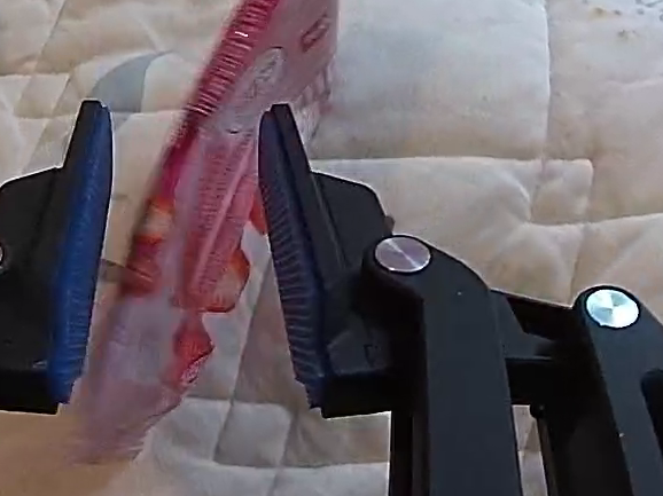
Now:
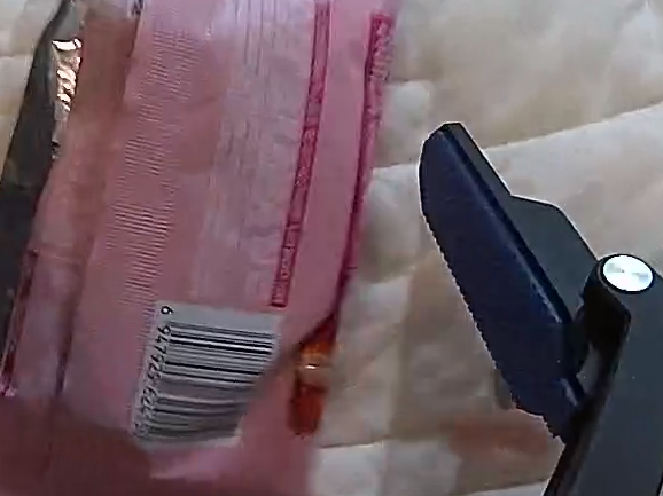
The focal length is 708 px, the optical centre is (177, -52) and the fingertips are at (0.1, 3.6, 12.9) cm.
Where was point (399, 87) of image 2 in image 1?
[568, 163]
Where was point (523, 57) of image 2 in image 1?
out of view
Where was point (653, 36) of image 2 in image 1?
out of view
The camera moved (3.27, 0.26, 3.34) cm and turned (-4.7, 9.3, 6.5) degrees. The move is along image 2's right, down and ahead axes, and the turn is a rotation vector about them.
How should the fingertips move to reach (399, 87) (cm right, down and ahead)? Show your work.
In image 1: (568, 163)
Lens distortion: too large to triangulate
Depth ≈ 14.1 cm
Right of the camera ≈ 4.6 cm
Down from the camera ≈ 2.9 cm
From the fingertips = (right, down, depth) − fingertips = (4.6, 2.9, 14.1) − (0.1, 3.6, 12.9) = (4.5, -0.7, 1.2) cm
If I closed now, would that point be between the fingertips? maybe
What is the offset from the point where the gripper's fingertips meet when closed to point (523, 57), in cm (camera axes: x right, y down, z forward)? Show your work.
In image 1: out of view, so can't triangulate
Depth ≈ 14.1 cm
Right of the camera ≈ 7.6 cm
Down from the camera ≈ 2.4 cm
From the fingertips = (right, down, depth) − fingertips = (7.6, 2.4, 14.1) − (0.1, 3.6, 12.9) = (7.5, -1.2, 1.2) cm
If I closed now, would that point be between the fingertips? no
